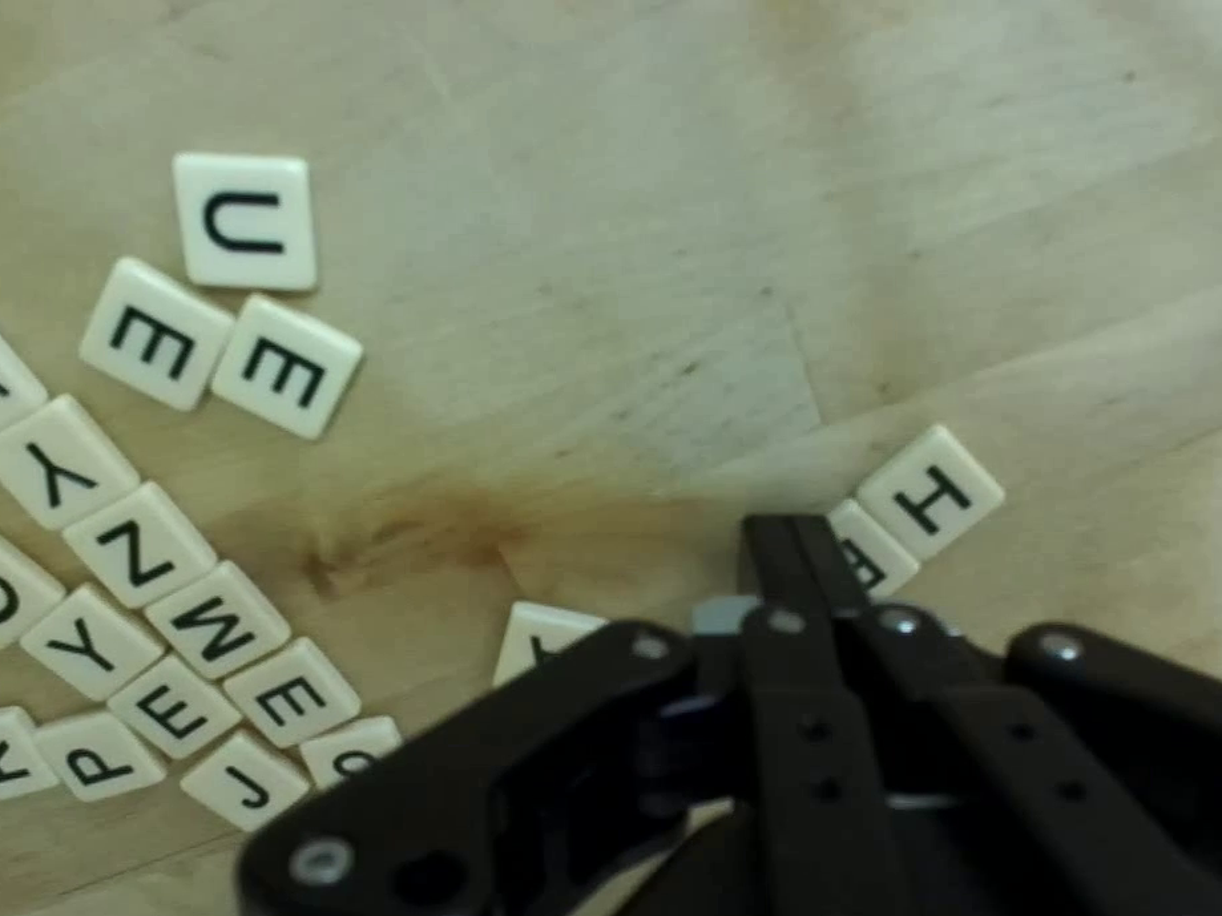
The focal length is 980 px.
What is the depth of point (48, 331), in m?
0.154
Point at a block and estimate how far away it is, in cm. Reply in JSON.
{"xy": [882, 553], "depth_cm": 17.5}
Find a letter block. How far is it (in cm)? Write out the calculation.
Location: (142, 545)
Opposite edges: (106, 507), (176, 588)
Apparent size = √((176 - 106)² + (588 - 507)²) = 107 px
True size ≈ 1.8 cm
Depth = focal length · true size / apparent size = 980 · 1.8 / 107 = 16.5 cm
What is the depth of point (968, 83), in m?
0.140
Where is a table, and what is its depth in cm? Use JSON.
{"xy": [1141, 201], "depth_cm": 14.9}
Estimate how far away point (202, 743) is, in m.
0.188
